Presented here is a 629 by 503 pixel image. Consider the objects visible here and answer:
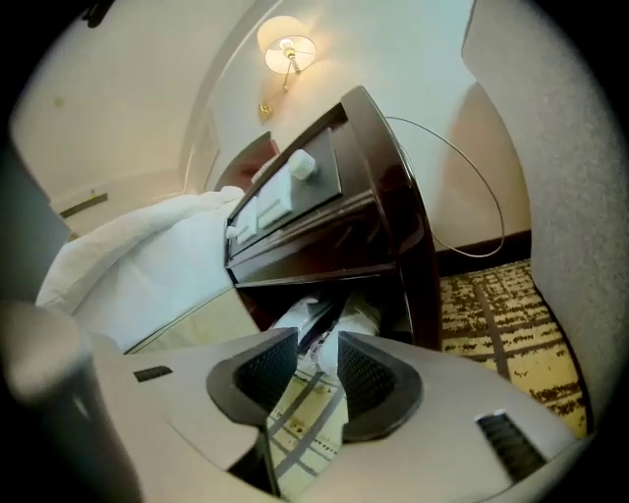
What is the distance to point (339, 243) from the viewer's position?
155mm

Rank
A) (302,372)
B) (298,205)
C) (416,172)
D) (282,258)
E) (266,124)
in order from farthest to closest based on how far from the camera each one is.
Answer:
1. (266,124)
2. (416,172)
3. (302,372)
4. (282,258)
5. (298,205)

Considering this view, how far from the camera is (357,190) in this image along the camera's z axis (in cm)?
13.2

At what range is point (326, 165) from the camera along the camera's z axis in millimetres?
162

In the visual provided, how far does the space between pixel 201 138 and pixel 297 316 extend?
2228 millimetres

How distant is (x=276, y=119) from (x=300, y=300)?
0.980 m

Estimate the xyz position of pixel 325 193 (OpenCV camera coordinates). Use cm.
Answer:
(1.3, -7.0, 15.9)

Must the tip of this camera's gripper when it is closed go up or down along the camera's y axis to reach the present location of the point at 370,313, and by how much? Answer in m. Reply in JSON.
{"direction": "down", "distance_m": 0.065}

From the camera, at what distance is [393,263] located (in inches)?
4.89

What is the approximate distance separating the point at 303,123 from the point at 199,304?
906 mm

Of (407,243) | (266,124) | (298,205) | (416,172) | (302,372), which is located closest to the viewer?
(407,243)

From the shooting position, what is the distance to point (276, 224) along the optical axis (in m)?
0.226

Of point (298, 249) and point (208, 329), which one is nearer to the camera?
point (298, 249)

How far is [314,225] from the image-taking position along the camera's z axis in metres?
0.163

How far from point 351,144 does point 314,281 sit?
0.570 ft

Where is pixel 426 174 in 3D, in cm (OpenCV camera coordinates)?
(41.0, -29.6, 42.7)

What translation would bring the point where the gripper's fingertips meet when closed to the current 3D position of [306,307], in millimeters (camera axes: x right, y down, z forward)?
(-15, 91, 281)

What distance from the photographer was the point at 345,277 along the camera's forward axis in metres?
0.164

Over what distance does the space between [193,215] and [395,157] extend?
1.914ft

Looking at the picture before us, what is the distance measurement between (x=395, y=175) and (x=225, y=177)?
1.507 meters

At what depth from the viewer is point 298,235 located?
0.608 ft

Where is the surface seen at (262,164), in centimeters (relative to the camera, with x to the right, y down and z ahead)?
(-32.8, -57.8, 83.1)

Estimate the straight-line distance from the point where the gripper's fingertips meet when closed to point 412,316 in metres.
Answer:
0.109

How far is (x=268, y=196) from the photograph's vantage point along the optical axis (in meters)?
0.228

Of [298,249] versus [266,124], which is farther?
[266,124]

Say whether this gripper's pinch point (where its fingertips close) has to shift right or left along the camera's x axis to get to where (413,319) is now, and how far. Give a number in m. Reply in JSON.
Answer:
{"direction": "right", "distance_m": 0.109}

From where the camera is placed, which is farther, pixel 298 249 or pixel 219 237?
pixel 219 237
